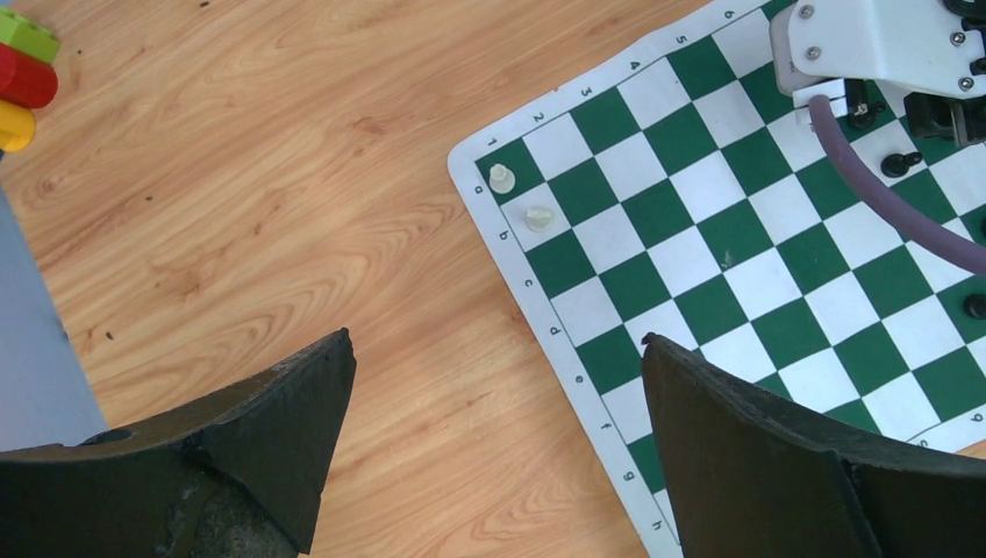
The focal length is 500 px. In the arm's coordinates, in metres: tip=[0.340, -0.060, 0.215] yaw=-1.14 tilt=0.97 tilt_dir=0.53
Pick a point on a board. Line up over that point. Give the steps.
Board: at (713, 244)
Spot straight below the gripper: (539, 330)
Offset right in the picture: about 0.117 m
Offset up in the picture: about 0.060 m
Picture right, in the arm's axes = (cos(yaw), sin(yaw)) = (cos(-1.14), sin(-1.14)) = (0.418, -0.909)
Picture up, in the arm's axes = (-sin(yaw), cos(yaw)) = (0.909, 0.418)
Move = offset right * picture right + offset up * picture up = 0.117 * (0.418, -0.909) + 0.060 * (0.909, 0.418) = (0.103, -0.081) m
New position = tip + move = (0.340, -0.060) + (0.103, -0.081) = (0.443, -0.141) m
Length of the move = sqrt(0.103^2 + (-0.081)^2) = 0.131 m
Already lined up (within 0.02 m)? 0.131 >= 0.02, so no
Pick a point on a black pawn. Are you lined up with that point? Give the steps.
Black pawn: at (898, 163)
Spot straight below the gripper: (539, 330)
Offset right in the picture: about 0.230 m
Offset up in the picture: about 0.111 m
Picture right, in the arm's axes = (cos(yaw), sin(yaw)) = (cos(-1.14), sin(-1.14)) = (0.418, -0.909)
Picture up, in the arm's axes = (-sin(yaw), cos(yaw)) = (0.909, 0.418)
Move = offset right * picture right + offset up * picture up = 0.230 * (0.418, -0.909) + 0.111 * (0.909, 0.418) = (0.197, -0.163) m
New position = tip + move = (0.340, -0.060) + (0.197, -0.163) = (0.537, -0.223) m
Length of the move = sqrt(0.197^2 + (-0.163)^2) = 0.256 m
Lined up (within 0.02 m)? 0.256 >= 0.02, so no
